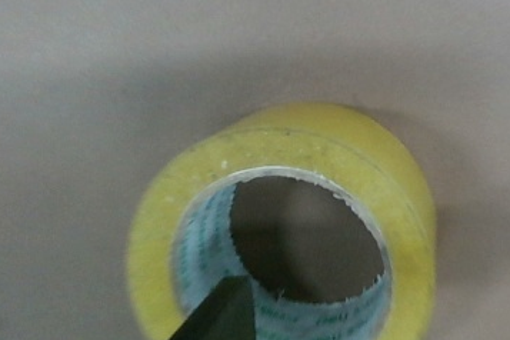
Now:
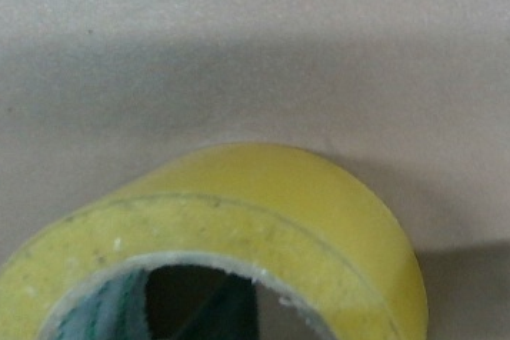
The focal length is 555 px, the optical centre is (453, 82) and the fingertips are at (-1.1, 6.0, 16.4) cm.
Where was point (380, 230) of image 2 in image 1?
[396, 151]
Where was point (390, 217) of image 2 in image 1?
[403, 148]
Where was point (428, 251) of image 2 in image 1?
[433, 171]
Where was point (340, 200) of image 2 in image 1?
[368, 133]
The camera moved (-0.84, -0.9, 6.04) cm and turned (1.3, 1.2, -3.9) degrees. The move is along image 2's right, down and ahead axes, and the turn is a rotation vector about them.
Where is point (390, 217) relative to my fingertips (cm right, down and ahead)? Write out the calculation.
Same point in image 1: (403, 148)
Lens distortion: small
Without the rotation = (403, 148) rotated by (-1.3, -1.2, 3.9) degrees = (386, 157)
Shift in y = 157 - 217 = -60 px
Pixels from centre = 157 - 82 = 75 px
Depth = (focal length · move down - pixels from centre · move ahead) / shift = (555 · (-0.9) - 75 · 6.04) / (-60) = (-499.5 - 453) / (-60) = -952.5 / (-60) = 15.9 cm
Right of the camera = (x - centre x) · depth / focal length = (390 - 453) · 15.9 / 555 = -1.8 cm
Down from the camera = (y - centre y) · depth / focal length = (217 - 82) · 15.9 / 555 = 3.9 cm
From the fingertips = (right, down, depth) - fingertips = (-1.8, 3.9, 15.9) - (-1.1, 6.0, 16.4) = (-0.7, -2.1, -0.5) cm
Would closing now pinch that exact spot? no
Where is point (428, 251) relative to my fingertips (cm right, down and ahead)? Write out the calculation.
Same point in image 1: (433, 171)
Lens distortion: small
Without the rotation = (433, 171) rotated by (-1.3, -1.2, 3.9) degrees = (415, 182)
Shift in y = 182 - 251 = -69 px
Pixels from centre = 182 - 82 = 100 px
Depth = (focal length · move down - pixels from centre · move ahead) / shift = (555 · (-0.9) - 100 · 6.04) / (-69) = (-499.5 - 604) / (-69) = -1103.5 / (-69) = 16.0 cm
Right of the camera = (x - centre x) · depth / focal length = (428 - 453) · 16.0 / 555 = -0.7 cm
Down from the camera = (y - centre y) · depth / focal length = (251 - 82) · 16.0 / 555 = 4.9 cm
From the fingertips = (right, down, depth) - fingertips = (-0.7, 4.9, 16.0) - (-1.1, 6.0, 16.4) = (0.4, -1.1, -0.4) cm
Would closing now pinch that exact spot? maybe
